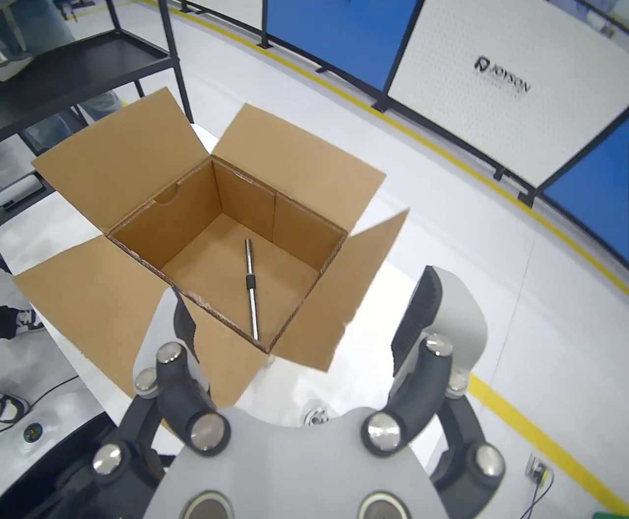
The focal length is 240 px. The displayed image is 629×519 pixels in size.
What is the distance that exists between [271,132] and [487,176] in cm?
227.8

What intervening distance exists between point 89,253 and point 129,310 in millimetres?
115

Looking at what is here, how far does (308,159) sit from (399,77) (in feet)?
7.269

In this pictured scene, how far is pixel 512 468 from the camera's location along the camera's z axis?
96.6cm

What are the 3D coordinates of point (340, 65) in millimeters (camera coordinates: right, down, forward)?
(322, -1904, 2125)

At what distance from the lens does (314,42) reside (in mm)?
2088

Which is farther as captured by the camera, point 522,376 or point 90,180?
point 522,376

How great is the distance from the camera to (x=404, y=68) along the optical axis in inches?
72.49

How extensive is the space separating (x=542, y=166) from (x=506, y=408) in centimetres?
180.3

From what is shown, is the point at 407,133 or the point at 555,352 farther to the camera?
the point at 407,133

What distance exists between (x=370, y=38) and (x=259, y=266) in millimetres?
2392

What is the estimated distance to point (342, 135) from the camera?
1893mm

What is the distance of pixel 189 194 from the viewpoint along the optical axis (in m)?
0.454

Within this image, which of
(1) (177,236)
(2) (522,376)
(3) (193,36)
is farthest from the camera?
(3) (193,36)

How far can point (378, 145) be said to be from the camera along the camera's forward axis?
6.251ft

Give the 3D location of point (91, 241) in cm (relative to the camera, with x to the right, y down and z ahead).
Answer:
(-31.3, -3.6, 33.5)

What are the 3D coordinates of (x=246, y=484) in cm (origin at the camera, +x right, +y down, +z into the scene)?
(-1.4, 5.0, 5.3)

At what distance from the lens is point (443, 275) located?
0.092 meters

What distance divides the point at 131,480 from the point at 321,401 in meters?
0.423

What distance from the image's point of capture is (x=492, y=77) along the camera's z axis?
5.044 ft

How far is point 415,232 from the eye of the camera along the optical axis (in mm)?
1521

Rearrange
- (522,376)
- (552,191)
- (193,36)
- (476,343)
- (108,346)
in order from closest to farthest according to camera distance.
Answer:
(476,343)
(108,346)
(522,376)
(552,191)
(193,36)
